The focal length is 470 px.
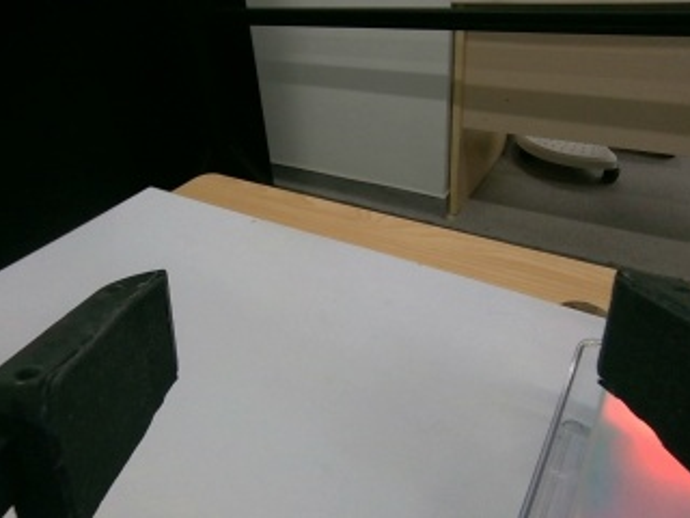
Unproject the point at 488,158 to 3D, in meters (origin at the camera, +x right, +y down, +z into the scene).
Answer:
(0.557, -0.389, 1.816)

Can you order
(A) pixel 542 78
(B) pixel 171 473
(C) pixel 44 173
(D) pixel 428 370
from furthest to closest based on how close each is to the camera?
(A) pixel 542 78 → (C) pixel 44 173 → (D) pixel 428 370 → (B) pixel 171 473

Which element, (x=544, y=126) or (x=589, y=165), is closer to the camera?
(x=544, y=126)

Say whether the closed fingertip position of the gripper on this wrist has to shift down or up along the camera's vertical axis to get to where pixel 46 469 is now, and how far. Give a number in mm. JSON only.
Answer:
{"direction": "down", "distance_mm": 21}

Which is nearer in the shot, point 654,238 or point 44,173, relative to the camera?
point 44,173

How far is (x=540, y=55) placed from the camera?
3.955 ft

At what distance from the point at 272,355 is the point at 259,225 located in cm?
20.1

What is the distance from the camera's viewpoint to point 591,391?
0.278 m

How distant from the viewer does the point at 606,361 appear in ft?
0.300

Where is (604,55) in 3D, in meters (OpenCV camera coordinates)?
(0.631, -0.495, 1.128)

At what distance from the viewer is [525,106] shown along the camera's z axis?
1309 millimetres

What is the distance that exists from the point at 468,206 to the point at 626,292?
1665mm

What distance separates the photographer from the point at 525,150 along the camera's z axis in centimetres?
195.9

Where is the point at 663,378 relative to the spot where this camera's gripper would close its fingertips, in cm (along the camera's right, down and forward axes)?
(4.5, 1.4, -3.4)

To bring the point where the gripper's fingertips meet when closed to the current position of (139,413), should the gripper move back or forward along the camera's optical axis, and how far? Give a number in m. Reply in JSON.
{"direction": "back", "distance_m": 0.032}

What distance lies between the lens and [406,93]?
1.446m

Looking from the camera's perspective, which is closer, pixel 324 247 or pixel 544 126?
pixel 324 247

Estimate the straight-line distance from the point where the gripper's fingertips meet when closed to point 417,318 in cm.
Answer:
28.9

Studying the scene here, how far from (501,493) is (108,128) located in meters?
1.309

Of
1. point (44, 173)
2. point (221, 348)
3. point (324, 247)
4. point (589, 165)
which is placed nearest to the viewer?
point (221, 348)

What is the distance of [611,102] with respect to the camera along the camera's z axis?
1183mm

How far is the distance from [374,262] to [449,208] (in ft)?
4.036

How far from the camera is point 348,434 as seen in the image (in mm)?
311

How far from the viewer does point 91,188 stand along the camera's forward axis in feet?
4.102

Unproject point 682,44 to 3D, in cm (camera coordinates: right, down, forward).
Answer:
(75.2, -47.8, 103.5)

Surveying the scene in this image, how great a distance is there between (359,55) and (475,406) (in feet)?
4.431

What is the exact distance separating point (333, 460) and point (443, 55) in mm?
1280
